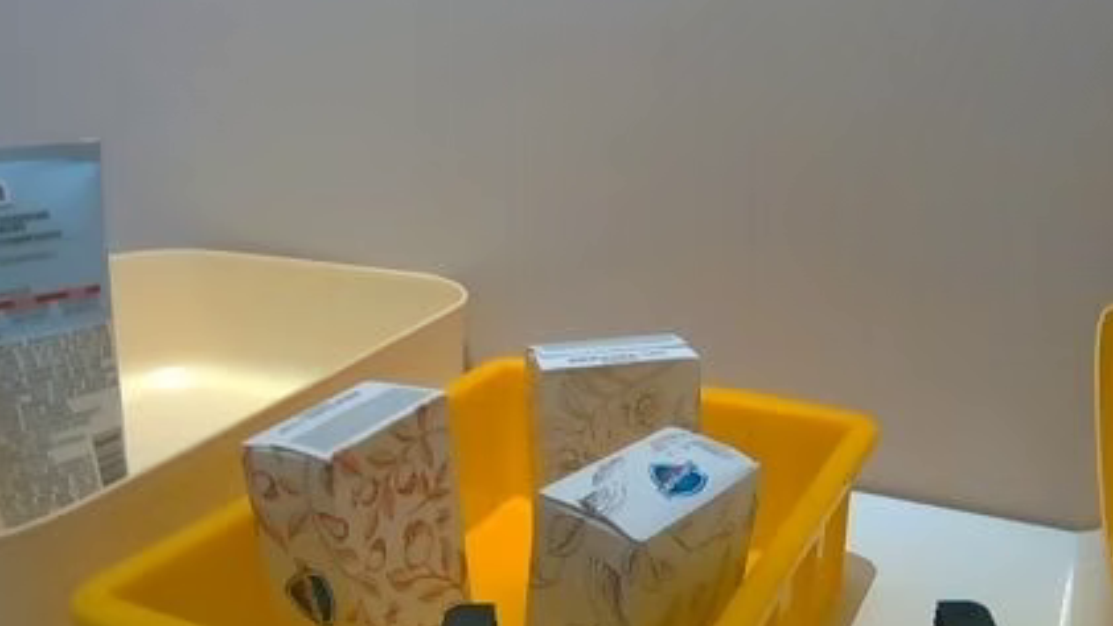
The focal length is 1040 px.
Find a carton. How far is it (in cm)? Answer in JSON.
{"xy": [641, 537], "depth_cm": 26.1}
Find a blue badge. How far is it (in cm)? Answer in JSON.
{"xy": [678, 476], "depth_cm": 28.6}
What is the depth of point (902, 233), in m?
0.475
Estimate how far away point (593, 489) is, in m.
0.277
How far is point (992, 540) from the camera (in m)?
0.483
